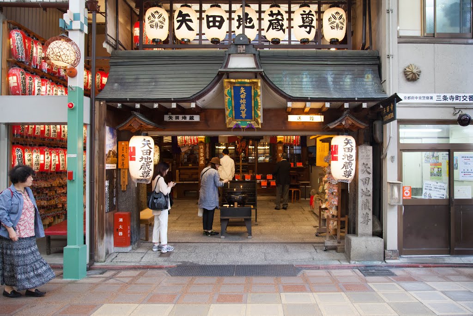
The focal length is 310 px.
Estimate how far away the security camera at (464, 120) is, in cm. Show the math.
Opposite edges: (456, 119), (471, 119)
True size: about 35.3 cm
Apparent size = 471 - 456 = 15 px
Distance from the camera = focal length * true size / apparent size = 310 * 35.3 / 15 = 729.5 cm
